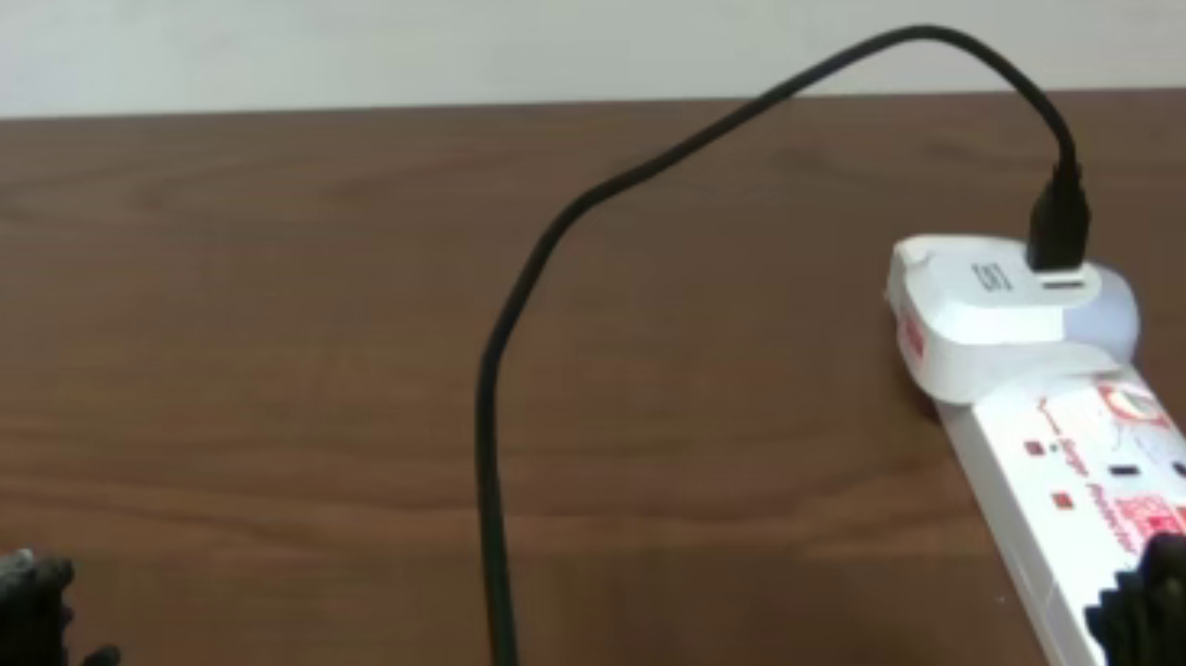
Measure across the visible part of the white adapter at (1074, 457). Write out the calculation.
Physical span ≈ 6.6 cm
Edges: (982, 504), (1165, 413)
Apparent span = √((1165 − 982)² + (504 − 413)²) = 204 px
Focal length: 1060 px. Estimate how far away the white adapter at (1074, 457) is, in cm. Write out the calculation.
Distance from the camera = focal length × physical span ÷ apparent span = 1060 × 6.6 ÷ 204 = 34.3 cm
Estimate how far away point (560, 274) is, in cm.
45.2
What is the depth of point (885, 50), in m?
0.60
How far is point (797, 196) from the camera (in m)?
0.50
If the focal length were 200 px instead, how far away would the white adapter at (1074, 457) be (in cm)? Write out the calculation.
Distance from the camera = focal length × physical span ÷ apparent span = 200 × 6.6 ÷ 204 = 6.5 cm
